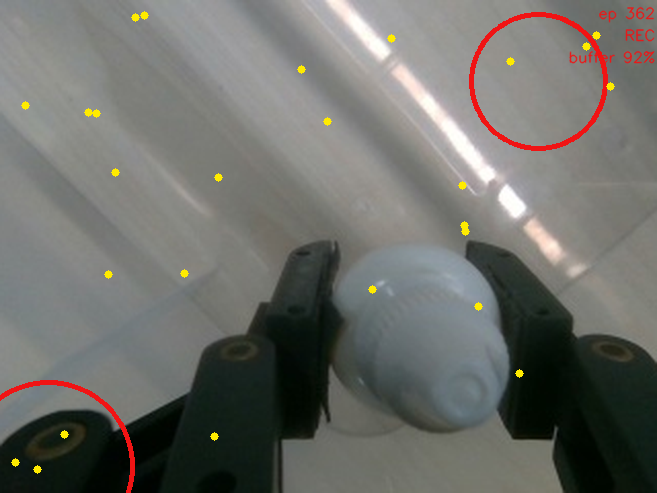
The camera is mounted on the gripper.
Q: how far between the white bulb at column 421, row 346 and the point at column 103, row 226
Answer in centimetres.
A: 13.4 centimetres.
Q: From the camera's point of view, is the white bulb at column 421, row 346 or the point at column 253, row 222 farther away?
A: The point at column 253, row 222.
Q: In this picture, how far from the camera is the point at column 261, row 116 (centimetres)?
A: 15.1 centimetres.
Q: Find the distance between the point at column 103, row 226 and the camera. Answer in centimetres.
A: 16.2 centimetres.
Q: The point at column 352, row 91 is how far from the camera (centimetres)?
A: 14.8 centimetres.
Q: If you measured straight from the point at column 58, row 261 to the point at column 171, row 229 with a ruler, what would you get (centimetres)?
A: 4.3 centimetres.
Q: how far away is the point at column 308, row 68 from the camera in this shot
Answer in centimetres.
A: 14.7 centimetres.
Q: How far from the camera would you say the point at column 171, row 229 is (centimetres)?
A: 16.0 centimetres.
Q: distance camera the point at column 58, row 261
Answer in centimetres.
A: 16.5 centimetres.
